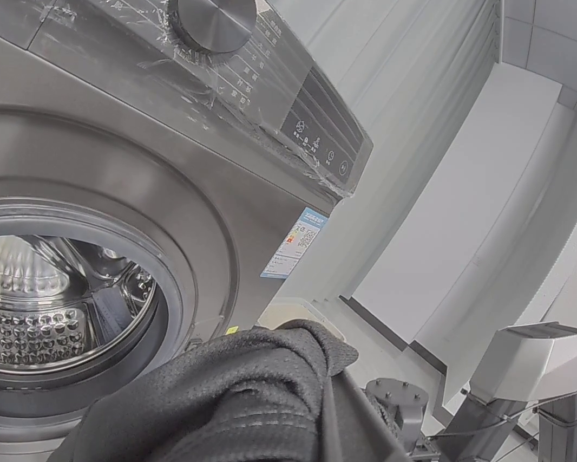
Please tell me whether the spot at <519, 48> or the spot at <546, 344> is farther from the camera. The spot at <519, 48> is the farther one.
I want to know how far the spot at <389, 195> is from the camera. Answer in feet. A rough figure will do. Approximately 6 ft.
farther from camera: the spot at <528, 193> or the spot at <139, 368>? the spot at <528, 193>
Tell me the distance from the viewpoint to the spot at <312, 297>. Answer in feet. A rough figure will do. 7 ft from the camera.
